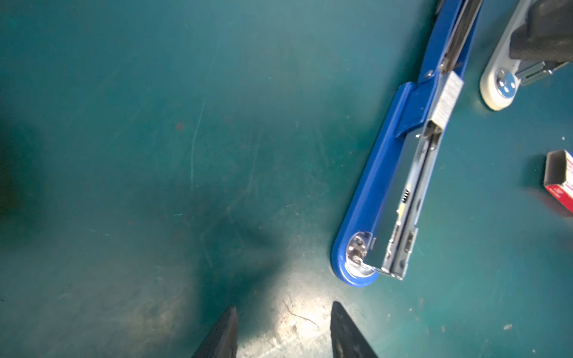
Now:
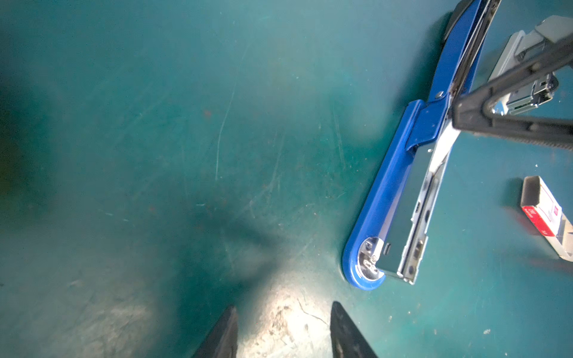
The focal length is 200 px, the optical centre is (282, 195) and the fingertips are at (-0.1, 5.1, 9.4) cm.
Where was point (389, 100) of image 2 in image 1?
[376, 88]
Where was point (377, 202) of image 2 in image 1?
[366, 196]
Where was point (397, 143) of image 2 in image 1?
[386, 132]
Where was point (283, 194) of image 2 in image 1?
[261, 197]
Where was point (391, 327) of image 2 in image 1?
[390, 326]
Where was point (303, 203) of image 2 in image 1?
[284, 204]
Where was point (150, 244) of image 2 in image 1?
[133, 255]
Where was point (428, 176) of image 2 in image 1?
[418, 163]
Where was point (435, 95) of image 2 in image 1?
[424, 75]
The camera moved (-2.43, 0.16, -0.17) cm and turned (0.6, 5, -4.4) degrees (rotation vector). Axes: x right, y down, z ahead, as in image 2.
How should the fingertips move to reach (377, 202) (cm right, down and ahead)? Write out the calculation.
In image 1: (366, 196)
Lens distortion: small
Without the rotation = (366, 196) rotated by (-0.6, -5, 4.4) degrees = (346, 204)
Disparity in x = 346 - 377 = -31 px
Pixels from centre = 346 - 282 = 64 px
Depth = (focal length * move right - pixels from centre * move ahead) / disparity = (200 * (-2.43) - 64 * (-0.17)) / (-31) = (-486 - (-10.88)) / (-31) = -475.12 / (-31) = 15.3 cm
Right of the camera = (x - centre x) * depth / focal length = (377 - 282) * 15.3 / 200 = 7.3 cm
Down from the camera = (y - centre y) * depth / focal length = (202 - 195) * 15.3 / 200 = 0.5 cm
From the fingertips = (right, down, depth) - fingertips = (7.3, 0.5, 15.3) - (-0.1, 5.1, 9.4) = (7.4, -4.6, 5.9) cm
Between the fingers? no
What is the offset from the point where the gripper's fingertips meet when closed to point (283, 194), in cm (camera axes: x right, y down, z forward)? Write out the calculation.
In image 1: (261, 197)
Lens distortion: small
Without the rotation = (261, 197) rotated by (-0.6, -5, 4.4) degrees = (243, 197)
Disparity in x = 243 - 283 = -40 px
Pixels from centre = 243 - 282 = -39 px
Depth = (focal length * move right - pixels from centre * move ahead) / disparity = (200 * (-2.43) - (-39) * (-0.17)) / (-40) = (-486 - 6.63) / (-40) = -492.63 / (-40) = 12.3 cm
Right of the camera = (x - centre x) * depth / focal length = (283 - 282) * 12.3 / 200 = 0.1 cm
Down from the camera = (y - centre y) * depth / focal length = (194 - 195) * 12.3 / 200 = -0.1 cm
From the fingertips = (right, down, depth) - fingertips = (0.1, -0.1, 12.3) - (-0.1, 5.1, 9.4) = (0.2, -5.2, 2.9) cm
Between the fingers? no
